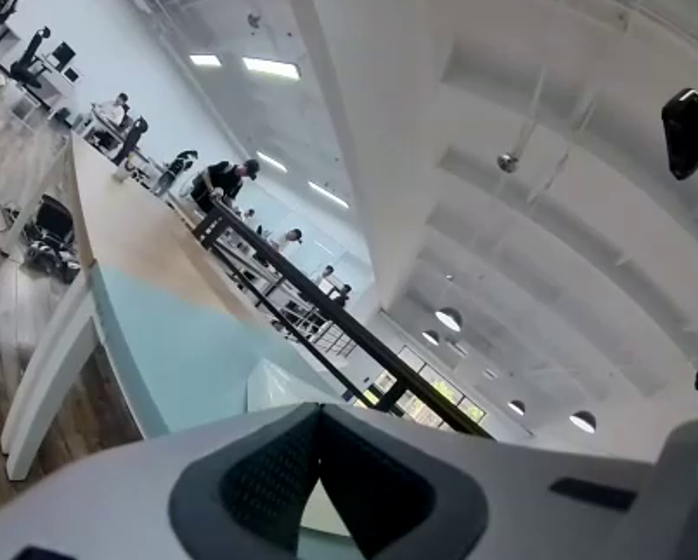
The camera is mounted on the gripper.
Along the viewing direction, how far away is point (x=85, y=241)? (in centimetres) Leave out the unit.
Answer:
34
Estimate the camera's range to point (x=532, y=215). (in centimetres) Leave out the unit.
Answer:
289
What's the depth to point (x=220, y=332)? (in centimetres) Leave out the unit.
Answer:
56
